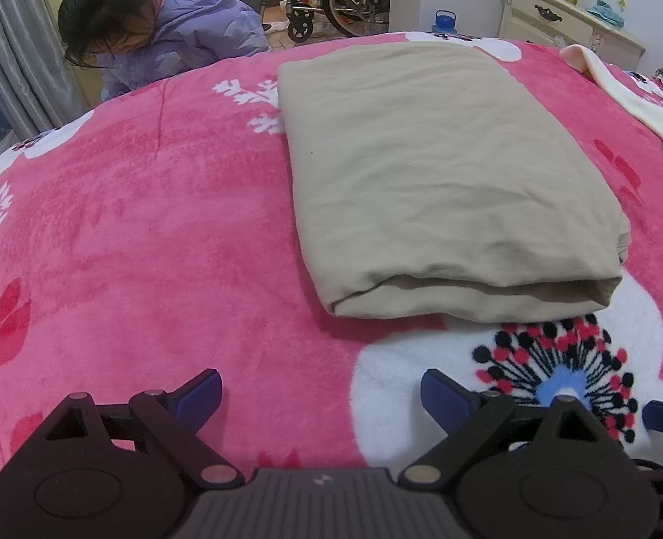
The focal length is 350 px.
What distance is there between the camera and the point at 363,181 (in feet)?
0.617

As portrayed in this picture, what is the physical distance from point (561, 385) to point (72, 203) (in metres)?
0.389

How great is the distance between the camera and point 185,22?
553 millimetres

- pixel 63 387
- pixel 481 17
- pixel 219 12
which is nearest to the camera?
pixel 63 387

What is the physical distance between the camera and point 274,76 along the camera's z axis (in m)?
0.334

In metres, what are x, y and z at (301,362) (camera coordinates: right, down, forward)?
(-0.015, 0.046, 0.167)

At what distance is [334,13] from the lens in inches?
56.67

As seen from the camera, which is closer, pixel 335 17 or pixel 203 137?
pixel 203 137

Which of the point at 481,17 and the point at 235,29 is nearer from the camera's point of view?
the point at 235,29

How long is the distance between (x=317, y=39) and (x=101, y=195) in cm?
187.9

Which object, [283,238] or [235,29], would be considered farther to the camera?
[235,29]

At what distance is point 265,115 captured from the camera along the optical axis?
288 mm

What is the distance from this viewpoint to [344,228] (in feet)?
0.559

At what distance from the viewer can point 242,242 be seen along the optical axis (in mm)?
209

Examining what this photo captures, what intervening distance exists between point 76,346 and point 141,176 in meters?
0.150

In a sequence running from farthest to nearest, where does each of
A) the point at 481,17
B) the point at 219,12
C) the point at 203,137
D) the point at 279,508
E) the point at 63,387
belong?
the point at 481,17 → the point at 219,12 → the point at 203,137 → the point at 63,387 → the point at 279,508

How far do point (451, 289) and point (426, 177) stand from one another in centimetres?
6.6

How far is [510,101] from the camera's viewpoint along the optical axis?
0.774ft

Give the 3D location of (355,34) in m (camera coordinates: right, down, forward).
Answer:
(0.141, -1.287, 1.568)

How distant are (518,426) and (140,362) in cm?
18.1

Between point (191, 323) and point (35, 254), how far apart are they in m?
0.181

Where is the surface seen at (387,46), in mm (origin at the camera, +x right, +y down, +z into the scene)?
(55, -219, 283)

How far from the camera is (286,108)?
9.59 inches
